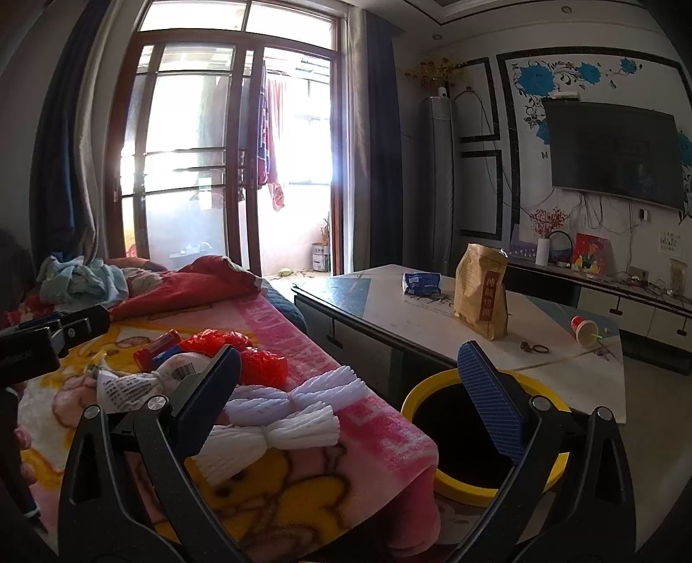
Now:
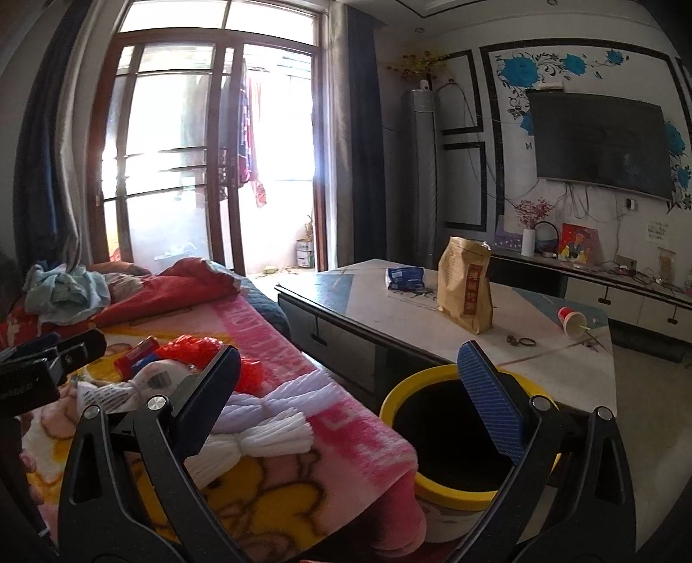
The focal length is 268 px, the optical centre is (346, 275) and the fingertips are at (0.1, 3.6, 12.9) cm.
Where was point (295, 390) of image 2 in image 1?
[322, 385]
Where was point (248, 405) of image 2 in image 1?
[276, 398]
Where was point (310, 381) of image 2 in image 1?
[336, 376]
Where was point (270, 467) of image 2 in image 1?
[296, 460]
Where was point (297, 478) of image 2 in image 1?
[323, 471]
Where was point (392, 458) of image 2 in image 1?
[415, 453]
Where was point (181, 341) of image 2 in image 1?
[207, 334]
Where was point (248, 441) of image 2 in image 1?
[275, 434]
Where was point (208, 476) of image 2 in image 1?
[232, 468]
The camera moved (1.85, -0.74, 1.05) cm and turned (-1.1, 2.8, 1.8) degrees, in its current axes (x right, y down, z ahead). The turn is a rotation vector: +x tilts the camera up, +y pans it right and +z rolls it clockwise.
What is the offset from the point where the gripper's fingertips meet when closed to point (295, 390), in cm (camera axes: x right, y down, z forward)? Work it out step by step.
Match in image 1: (322, 385)
Lens distortion: too large to triangulate
Depth by eye: about 25.9 cm
Right of the camera: about -5.3 cm
Down from the camera: about 12.1 cm
From the fingertips = (right, down, depth) - fingertips = (-5.3, 12.1, 25.9) - (0.1, 3.6, 12.9) = (-5.4, 8.5, 13.0) cm
Would the fingertips close on that exact spot? no
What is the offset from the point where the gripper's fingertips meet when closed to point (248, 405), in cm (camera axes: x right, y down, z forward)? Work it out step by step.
Match in image 1: (276, 398)
Lens distortion: too large to triangulate
Depth by eye: about 23.2 cm
Right of the camera: about -9.7 cm
Down from the camera: about 12.9 cm
From the fingertips = (right, down, depth) - fingertips = (-9.7, 12.9, 23.2) - (0.1, 3.6, 12.9) = (-9.8, 9.3, 10.3) cm
Would the fingertips close on that exact spot? no
